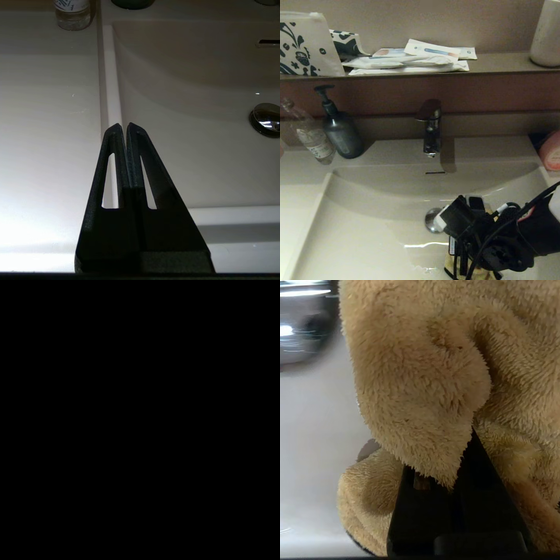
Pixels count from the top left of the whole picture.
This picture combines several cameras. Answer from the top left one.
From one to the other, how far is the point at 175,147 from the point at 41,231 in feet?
0.791

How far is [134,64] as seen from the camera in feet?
1.468

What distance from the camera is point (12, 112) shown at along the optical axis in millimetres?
325

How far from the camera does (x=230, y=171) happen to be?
411 millimetres

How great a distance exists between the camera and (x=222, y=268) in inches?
9.88

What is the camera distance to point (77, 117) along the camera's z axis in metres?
0.343

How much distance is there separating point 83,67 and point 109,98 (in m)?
0.137

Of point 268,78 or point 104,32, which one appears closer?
point 104,32

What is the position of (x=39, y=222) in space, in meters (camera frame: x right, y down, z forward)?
(-0.105, 0.087, 0.248)

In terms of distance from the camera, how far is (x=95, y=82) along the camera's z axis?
0.391m

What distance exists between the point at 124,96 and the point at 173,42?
0.151 m

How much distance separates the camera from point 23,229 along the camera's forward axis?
0.790 ft

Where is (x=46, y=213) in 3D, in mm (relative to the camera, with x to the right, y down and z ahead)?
(-101, 79, 256)

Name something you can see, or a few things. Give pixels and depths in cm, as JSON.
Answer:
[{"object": "plug", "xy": [270, 119], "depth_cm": 49.3}, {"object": "counter", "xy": [16, 136], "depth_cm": 30.5}]

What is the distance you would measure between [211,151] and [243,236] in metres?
0.188

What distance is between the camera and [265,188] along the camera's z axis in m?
0.402

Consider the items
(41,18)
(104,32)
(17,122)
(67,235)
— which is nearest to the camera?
(67,235)

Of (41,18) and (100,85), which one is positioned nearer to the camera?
(100,85)
